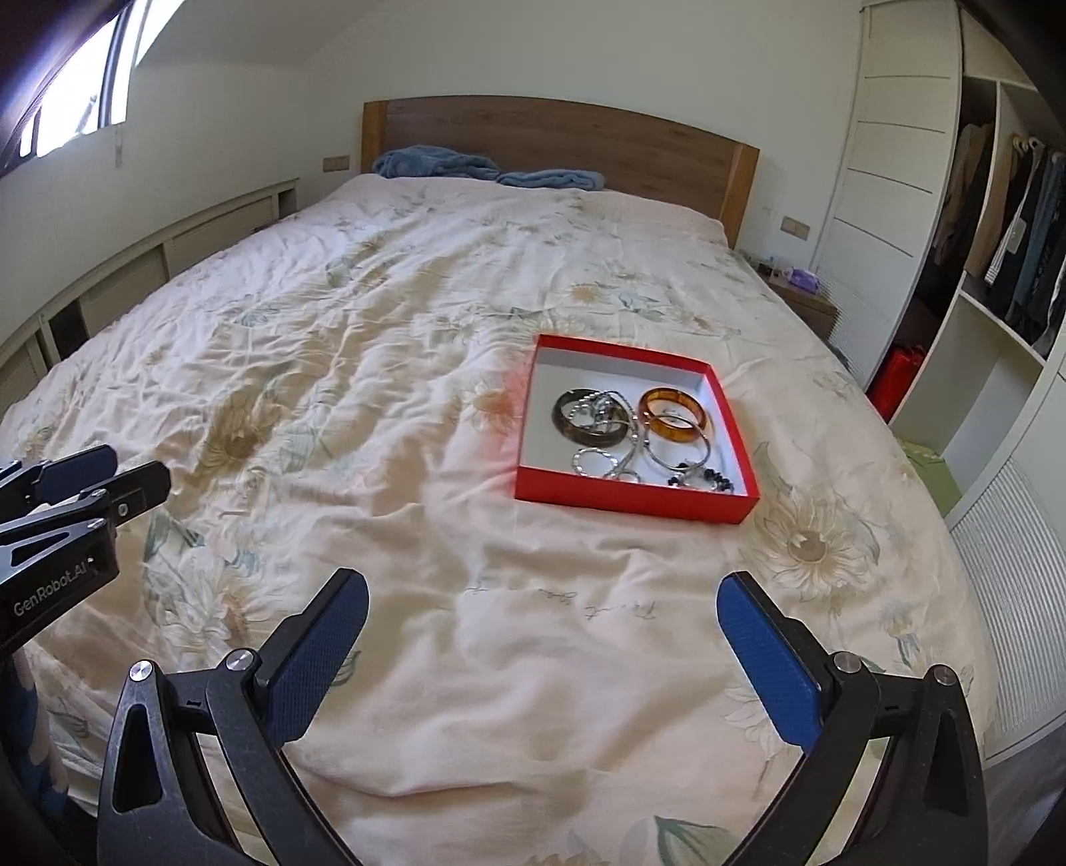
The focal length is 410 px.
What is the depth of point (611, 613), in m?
0.257
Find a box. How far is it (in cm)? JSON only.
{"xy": [564, 362], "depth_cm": 46.2}
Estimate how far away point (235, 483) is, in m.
0.292
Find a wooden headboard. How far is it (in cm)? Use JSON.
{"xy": [653, 157], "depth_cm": 143.1}
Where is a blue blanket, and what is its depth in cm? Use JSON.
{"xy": [420, 160], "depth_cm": 122.4}
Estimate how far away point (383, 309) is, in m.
0.510
